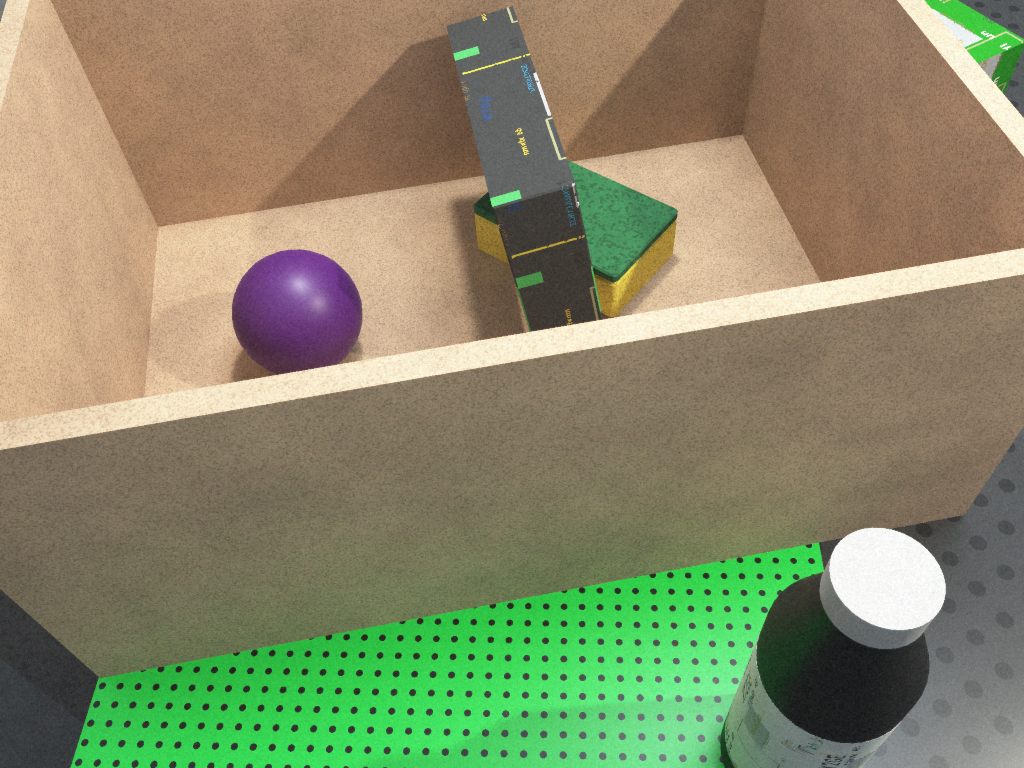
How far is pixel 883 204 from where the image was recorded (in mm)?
441

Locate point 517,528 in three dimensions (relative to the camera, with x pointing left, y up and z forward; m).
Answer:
(-0.002, -0.058, 0.372)

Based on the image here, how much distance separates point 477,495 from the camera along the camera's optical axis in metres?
0.35

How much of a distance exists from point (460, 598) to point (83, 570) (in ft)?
0.51

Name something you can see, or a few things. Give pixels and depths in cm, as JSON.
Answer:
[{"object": "box", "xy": [525, 172], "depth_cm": 40.7}]

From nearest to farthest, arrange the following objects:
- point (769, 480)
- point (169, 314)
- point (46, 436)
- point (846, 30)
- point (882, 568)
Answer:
point (882, 568)
point (46, 436)
point (769, 480)
point (846, 30)
point (169, 314)

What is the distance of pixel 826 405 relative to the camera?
1.120ft

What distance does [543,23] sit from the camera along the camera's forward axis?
522 mm

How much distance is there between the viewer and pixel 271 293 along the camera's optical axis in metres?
0.46

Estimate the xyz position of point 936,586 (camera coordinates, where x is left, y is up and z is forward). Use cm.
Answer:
(-11.3, -5.4, 25.0)

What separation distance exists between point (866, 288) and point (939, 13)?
359 millimetres

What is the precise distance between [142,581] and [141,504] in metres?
0.05

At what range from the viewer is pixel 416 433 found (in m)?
0.31

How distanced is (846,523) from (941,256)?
124 millimetres

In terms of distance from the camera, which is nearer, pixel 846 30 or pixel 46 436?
pixel 46 436

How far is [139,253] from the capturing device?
537 mm

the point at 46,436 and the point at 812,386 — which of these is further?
the point at 812,386

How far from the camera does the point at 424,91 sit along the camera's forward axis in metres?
0.54
